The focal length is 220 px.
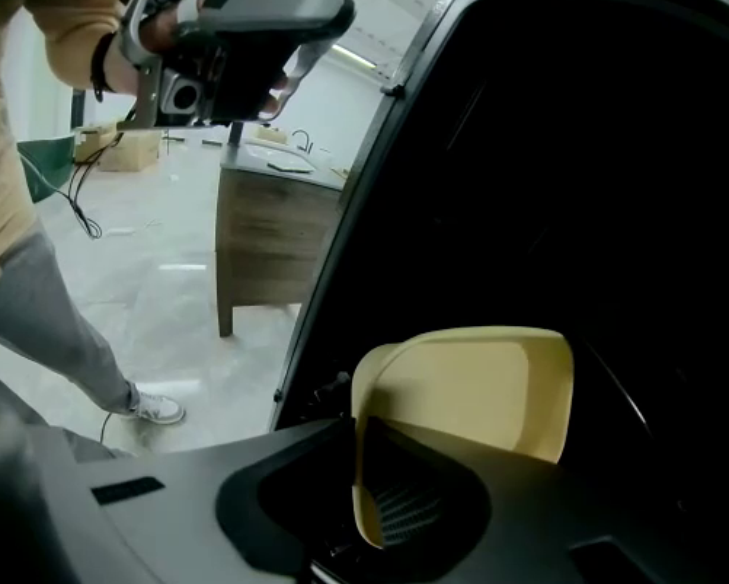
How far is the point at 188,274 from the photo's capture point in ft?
3.828

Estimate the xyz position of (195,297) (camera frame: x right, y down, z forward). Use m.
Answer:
(-0.956, 0.020, 1.068)

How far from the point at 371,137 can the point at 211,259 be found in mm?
1624

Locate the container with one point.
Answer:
[482,386]

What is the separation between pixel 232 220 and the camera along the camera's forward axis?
2.166 feet

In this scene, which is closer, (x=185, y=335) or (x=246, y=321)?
(x=185, y=335)

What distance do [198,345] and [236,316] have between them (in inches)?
10.44

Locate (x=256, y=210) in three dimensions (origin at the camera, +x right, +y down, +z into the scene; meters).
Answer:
(-0.361, -0.279, 0.682)

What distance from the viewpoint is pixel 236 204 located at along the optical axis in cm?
63.2

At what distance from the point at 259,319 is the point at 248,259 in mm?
478

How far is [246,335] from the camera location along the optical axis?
1042mm

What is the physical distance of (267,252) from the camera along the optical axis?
818mm

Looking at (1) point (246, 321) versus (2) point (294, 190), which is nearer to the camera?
(2) point (294, 190)

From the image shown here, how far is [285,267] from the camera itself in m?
0.914

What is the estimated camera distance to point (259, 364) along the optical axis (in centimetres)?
95.3

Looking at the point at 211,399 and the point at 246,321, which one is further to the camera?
the point at 246,321

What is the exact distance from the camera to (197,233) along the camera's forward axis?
1509 millimetres

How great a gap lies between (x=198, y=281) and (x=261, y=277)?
0.644 meters
